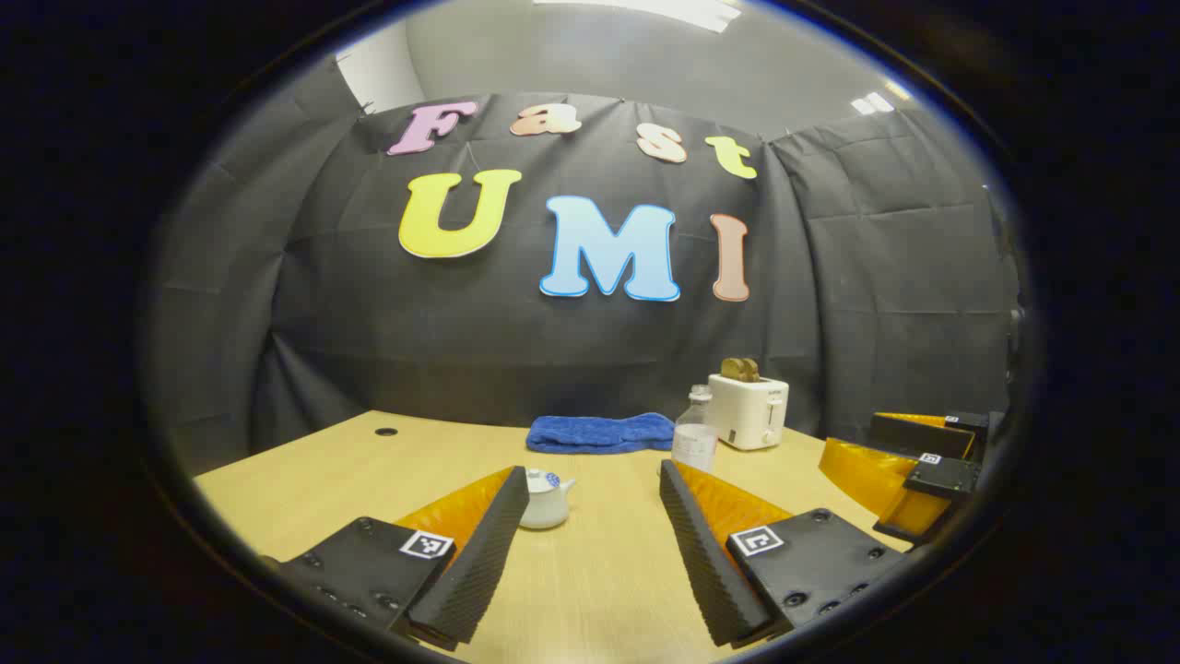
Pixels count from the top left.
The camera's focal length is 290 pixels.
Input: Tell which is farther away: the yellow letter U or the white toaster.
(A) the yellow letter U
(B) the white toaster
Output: A
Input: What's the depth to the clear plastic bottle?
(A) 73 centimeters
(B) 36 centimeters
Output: B
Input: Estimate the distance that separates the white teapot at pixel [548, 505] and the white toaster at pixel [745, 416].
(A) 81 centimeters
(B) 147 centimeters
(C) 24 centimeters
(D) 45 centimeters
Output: D
